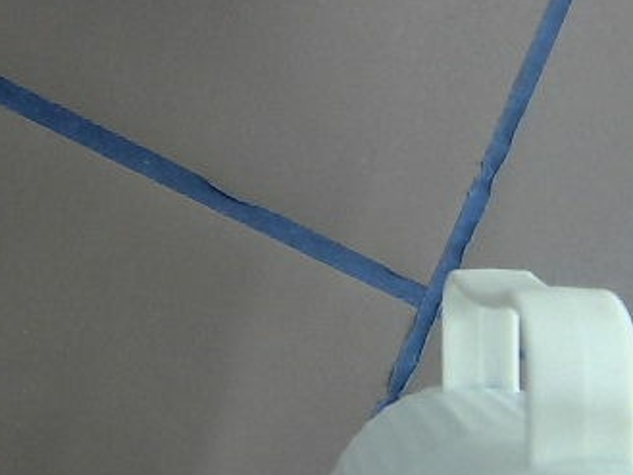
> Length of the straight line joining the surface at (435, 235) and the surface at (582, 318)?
21.5 cm
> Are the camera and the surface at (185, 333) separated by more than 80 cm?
no
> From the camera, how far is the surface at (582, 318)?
17.1 cm
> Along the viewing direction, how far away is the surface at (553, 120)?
40.0 cm
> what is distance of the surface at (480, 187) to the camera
39.1 cm
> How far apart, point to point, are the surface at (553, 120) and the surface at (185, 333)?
18.6 cm
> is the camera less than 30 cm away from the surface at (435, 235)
no
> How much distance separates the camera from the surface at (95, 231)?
34.6 cm
